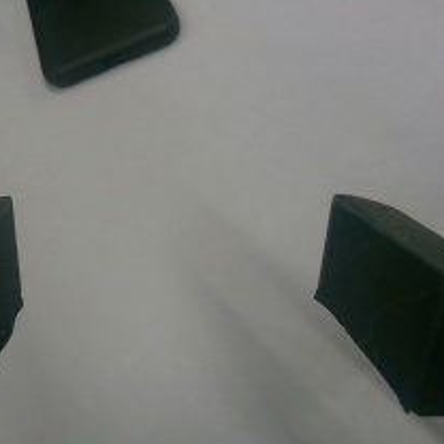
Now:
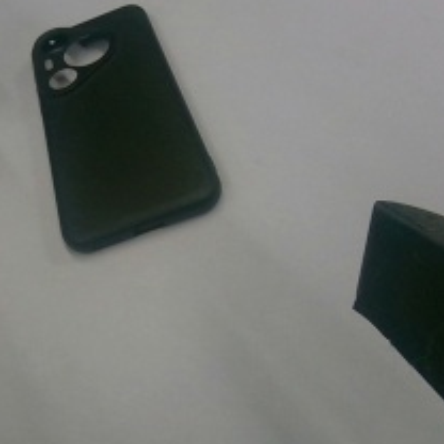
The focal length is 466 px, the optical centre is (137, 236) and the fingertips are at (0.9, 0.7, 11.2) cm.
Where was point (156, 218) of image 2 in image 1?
[124, 51]
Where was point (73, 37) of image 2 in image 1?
out of view
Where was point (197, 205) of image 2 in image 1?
[158, 37]
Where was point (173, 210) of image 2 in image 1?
[138, 42]
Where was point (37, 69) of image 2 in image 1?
out of view
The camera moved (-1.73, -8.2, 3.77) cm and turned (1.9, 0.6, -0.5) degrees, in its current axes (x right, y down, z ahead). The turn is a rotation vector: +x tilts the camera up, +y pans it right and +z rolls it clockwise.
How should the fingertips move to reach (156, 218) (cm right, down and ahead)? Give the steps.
Match in image 1: (124, 51)
Lens distortion: small
With the camera's turn undone = (124, 51) rotated by (-1.9, -0.6, 0.5) degrees = (121, 68)
Parallax in y = 68 - 218 = -150 px
Pixels from centre = 68 - 236 = -168 px
Depth = (focal length * move down - pixels from centre * move ahead) / parallax = (466 * (-8.2) - (-168) * 3.77) / (-150) = (-3821.2 - (-633.36)) / (-150) = -3187.84 / (-150) = 21.3 cm
Right of the camera = (x - centre x) * depth / focal length = (156 - 137) * 21.3 / 466 = 0.9 cm
Down from the camera = (y - centre y) * depth / focal length = (218 - 236) * 21.3 / 466 = -0.8 cm
Offset = (right, down, depth) - fingertips = (0.9, -0.8, 21.3) - (0.9, 0.7, 11.2) = (0.0, -1.5, 10.1) cm
If I closed now, would that point be between the fingertips? no
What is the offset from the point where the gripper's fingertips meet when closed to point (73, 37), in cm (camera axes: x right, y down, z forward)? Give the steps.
Match in image 1: out of view, so can't triangulate
Depth ~ 28.8 cm
Right of the camera = (x - centre x) * depth / focal length = (73 - 137) * 28.8 / 466 = -4.0 cm
Down from the camera = (y - centre y) * depth / focal length = (37 - 236) * 28.8 / 466 = -12.3 cm
Offset = (right, down, depth) - fingertips = (-4.0, -12.3, 28.8) - (0.9, 0.7, 11.2) = (-4.9, -13.0, 17.6) cm
If I closed now, would that point be between the fingertips? no
